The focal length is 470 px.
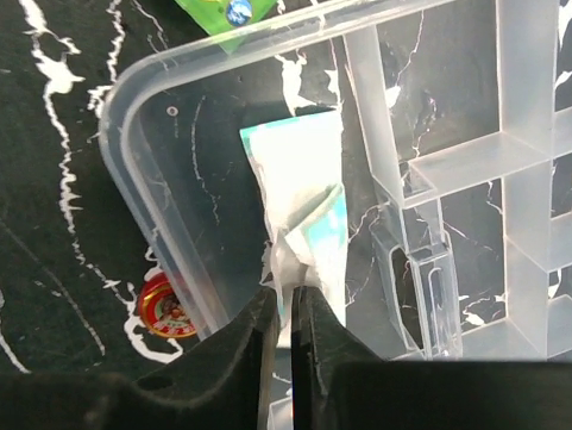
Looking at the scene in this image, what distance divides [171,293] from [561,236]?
0.14 meters

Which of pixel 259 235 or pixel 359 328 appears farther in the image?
pixel 359 328

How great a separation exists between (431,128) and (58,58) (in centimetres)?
11.4

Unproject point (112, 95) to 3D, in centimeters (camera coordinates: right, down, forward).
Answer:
(-4.9, -3.3, 13.6)

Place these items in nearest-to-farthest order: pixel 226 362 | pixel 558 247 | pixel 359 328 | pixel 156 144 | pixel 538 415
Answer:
1. pixel 538 415
2. pixel 226 362
3. pixel 156 144
4. pixel 558 247
5. pixel 359 328

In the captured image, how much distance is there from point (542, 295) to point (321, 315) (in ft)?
0.34

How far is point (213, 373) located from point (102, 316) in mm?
103

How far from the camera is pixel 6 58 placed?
0.420 ft

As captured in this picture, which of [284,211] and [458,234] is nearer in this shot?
[284,211]

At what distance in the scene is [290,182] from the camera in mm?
149

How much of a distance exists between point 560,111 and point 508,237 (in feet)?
0.17

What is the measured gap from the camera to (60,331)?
167mm

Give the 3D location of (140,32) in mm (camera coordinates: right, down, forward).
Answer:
(-39, -49, 131)

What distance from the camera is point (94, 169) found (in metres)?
0.14

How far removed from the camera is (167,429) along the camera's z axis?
45mm

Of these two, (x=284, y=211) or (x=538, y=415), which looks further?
(x=284, y=211)

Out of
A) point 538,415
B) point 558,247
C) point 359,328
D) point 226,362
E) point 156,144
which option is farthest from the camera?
point 359,328

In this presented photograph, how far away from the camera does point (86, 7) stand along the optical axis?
4.97 inches

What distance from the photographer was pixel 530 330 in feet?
0.61

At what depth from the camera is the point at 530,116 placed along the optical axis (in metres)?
0.15

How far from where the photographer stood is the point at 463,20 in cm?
14.5

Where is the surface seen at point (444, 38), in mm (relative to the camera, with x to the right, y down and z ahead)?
(49, -55, 146)
